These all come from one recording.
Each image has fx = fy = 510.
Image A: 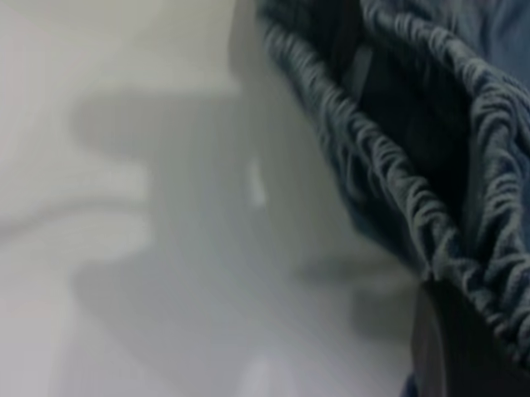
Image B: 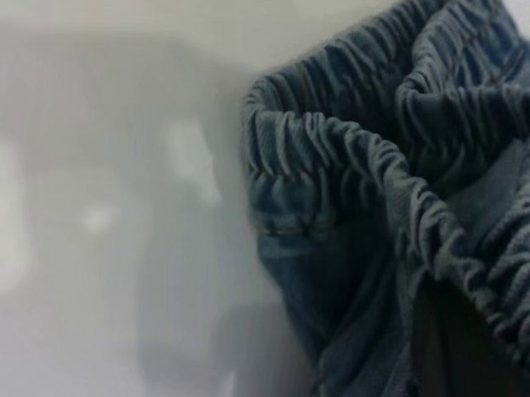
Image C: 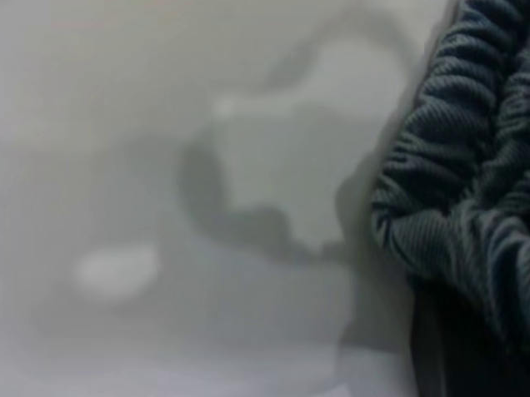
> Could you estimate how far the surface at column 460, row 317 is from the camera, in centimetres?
roughly 10.5 centimetres
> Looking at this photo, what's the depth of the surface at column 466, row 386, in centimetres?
roughly 8.4 centimetres
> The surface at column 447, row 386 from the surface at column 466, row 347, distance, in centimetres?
roughly 1.4 centimetres
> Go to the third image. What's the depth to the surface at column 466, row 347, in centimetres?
roughly 9.6 centimetres
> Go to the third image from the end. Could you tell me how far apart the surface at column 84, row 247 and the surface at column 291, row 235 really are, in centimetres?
roughly 8.8 centimetres
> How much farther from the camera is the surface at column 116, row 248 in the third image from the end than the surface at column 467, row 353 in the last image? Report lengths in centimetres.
12.1 centimetres
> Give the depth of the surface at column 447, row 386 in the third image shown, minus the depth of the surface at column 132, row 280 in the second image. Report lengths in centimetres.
-7.7 centimetres
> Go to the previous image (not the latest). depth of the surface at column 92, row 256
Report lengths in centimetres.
roughly 15.5 centimetres
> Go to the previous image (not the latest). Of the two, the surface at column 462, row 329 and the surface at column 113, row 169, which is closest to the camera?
the surface at column 462, row 329
